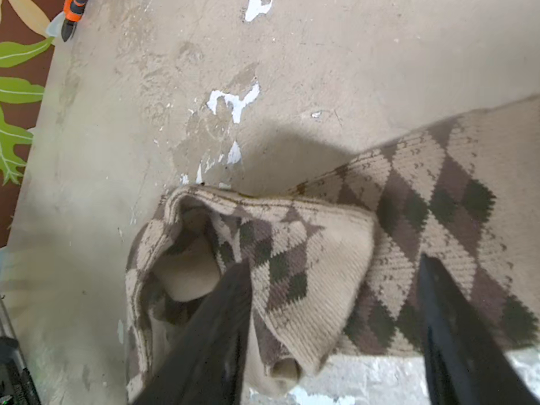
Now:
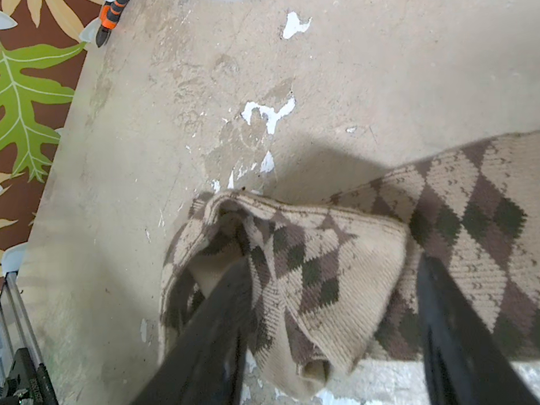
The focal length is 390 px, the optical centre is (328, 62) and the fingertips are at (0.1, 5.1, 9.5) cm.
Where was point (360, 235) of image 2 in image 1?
[327, 226]
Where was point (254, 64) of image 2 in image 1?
[218, 50]
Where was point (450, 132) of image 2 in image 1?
[417, 112]
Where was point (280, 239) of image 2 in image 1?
[247, 234]
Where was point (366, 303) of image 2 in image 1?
[334, 297]
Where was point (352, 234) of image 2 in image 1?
[318, 225]
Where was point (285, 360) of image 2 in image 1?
[255, 360]
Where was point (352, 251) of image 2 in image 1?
[319, 243]
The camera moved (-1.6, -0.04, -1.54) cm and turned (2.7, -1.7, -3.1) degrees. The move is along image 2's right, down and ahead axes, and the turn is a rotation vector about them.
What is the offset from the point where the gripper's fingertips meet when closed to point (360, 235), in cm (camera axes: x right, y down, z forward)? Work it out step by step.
Same point in image 1: (327, 226)
Lens distortion: small
Corrected for the turn = (327, 226) rotated by (-2.7, 1.7, 3.1) degrees = (329, 248)
Shift in x = 329 − 360 = -31 px
Pixels from centre = 329 − 328 = 1 px
Depth = (focal length × move right − pixels from centre × move ahead) / shift = (390 × (-1.6) − 1 × (-1.54)) / (-31) = (-624 − (-1.54)) / (-31) = -622.46 / (-31) = 20.1 cm
Right of the camera ≈ 1.6 cm
Down from the camera ≈ 8.3 cm
Offset = (right, down, depth) − fingertips = (1.6, 8.3, 20.1) − (0.1, 5.1, 9.5) = (1.5, 3.2, 10.6) cm
Is that point where the fingertips would close? no
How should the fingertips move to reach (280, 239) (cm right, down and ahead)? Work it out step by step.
Same point in image 1: (247, 234)
Lens distortion: small
Corrected for the turn = (247, 234) rotated by (-2.7, 1.7, 3.1) degrees = (248, 251)
Shift in x = 248 − 280 = -32 px
Pixels from centre = 248 − 328 = -80 px
Depth = (focal length × move right − pixels from centre × move ahead) / shift = (390 × (-1.6) − (-80) × (-1.54)) / (-32) = (-624 − 123.2) / (-32) = -747.2 / (-32) = 23.4 cm
Right of the camera ≈ -2.9 cm
Down from the camera ≈ 9.9 cm
Offset = (right, down, depth) − fingertips = (-2.9, 9.9, 23.4) − (0.1, 5.1, 9.5) = (-3.0, 4.8, 13.9) cm
Is that point where the fingertips would close? no
